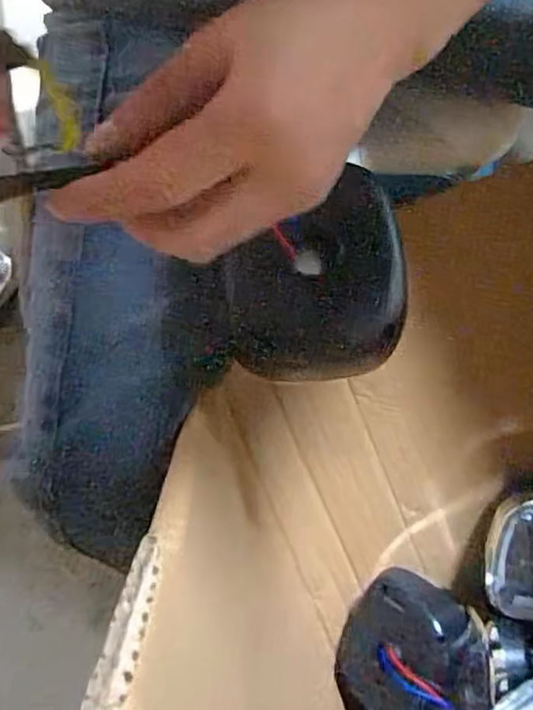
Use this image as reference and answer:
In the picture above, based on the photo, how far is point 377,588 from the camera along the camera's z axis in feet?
2.041

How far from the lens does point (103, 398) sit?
326 mm

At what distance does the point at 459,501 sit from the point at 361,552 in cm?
10.6

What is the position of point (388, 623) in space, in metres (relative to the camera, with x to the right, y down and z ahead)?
(0.118, 0.241, 0.609)

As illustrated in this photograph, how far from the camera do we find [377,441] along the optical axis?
582 millimetres

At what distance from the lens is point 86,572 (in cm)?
76.4

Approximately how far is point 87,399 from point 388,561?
400 mm

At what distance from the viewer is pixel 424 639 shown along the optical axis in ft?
1.944

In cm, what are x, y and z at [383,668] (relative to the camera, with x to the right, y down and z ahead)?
(11.0, 27.4, 59.9)

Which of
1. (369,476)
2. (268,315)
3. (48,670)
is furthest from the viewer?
(48,670)

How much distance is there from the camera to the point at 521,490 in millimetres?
579

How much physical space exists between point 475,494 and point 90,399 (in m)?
0.405

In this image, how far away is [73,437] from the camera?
32.6cm

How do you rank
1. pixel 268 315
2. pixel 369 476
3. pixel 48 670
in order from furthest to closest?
pixel 48 670
pixel 369 476
pixel 268 315

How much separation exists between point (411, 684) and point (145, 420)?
0.406 metres

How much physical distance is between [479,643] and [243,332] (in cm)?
41.1

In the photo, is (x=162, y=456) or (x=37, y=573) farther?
(x=37, y=573)

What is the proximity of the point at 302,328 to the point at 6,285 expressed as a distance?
511mm

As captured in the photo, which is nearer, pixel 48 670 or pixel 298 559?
pixel 298 559

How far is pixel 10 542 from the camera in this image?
752mm

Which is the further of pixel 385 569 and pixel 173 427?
pixel 385 569

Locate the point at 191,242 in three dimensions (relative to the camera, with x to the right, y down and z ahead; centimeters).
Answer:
(-2.3, -3.6, 19.2)

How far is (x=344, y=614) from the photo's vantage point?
628mm
